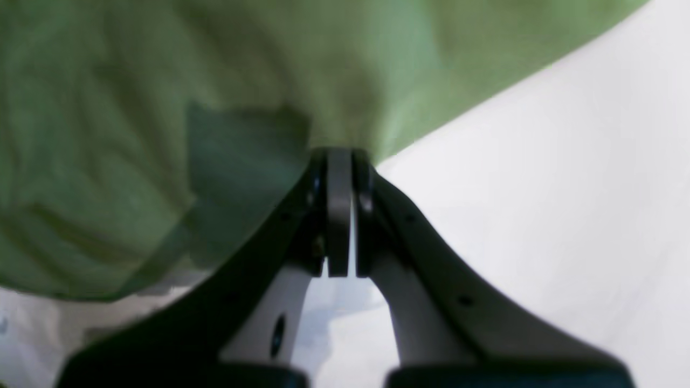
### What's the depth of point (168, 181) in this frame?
Point (168, 181) sits about 13.4 centimetres away.

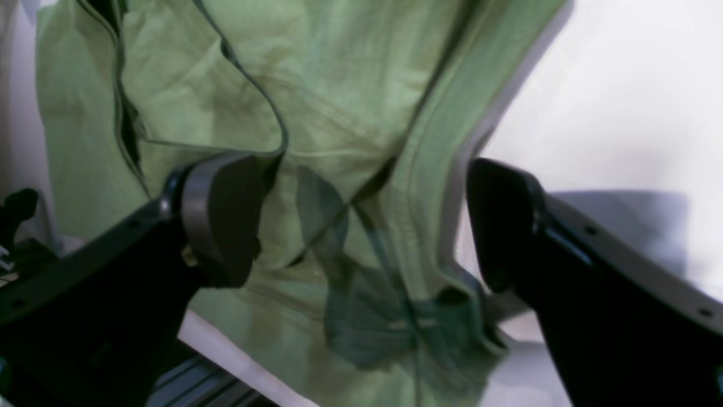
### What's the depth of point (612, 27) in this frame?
Point (612, 27) sits about 8.1 centimetres away.

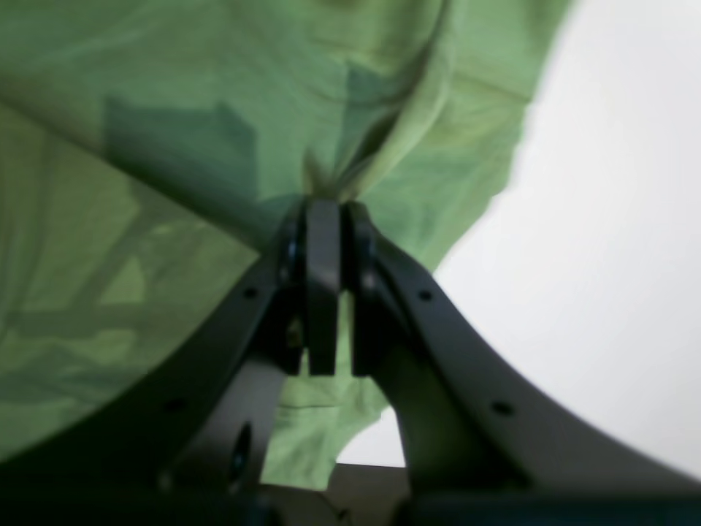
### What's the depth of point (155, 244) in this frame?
Point (155, 244) sits about 16.7 centimetres away.

